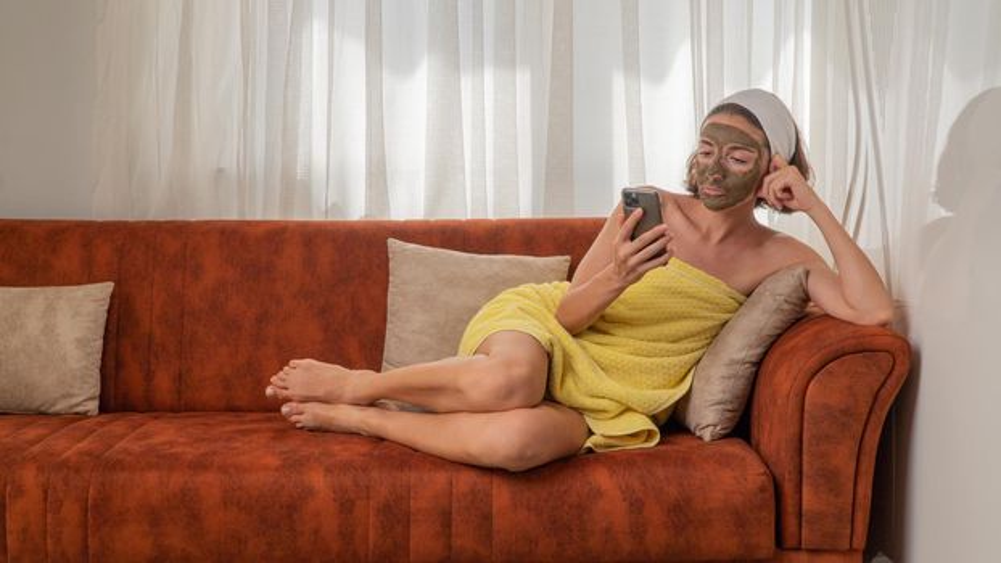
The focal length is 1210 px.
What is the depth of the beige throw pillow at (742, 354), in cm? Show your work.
Edge pixels: (796, 267), (694, 435)
Real size ≈ 42.0 cm
Size in the image = √((796 - 694)² + (435 - 267)²) = 197 px
Distance = focal length · real size / size in the image = 1210 · 42.0 / 197 = 258.0 cm
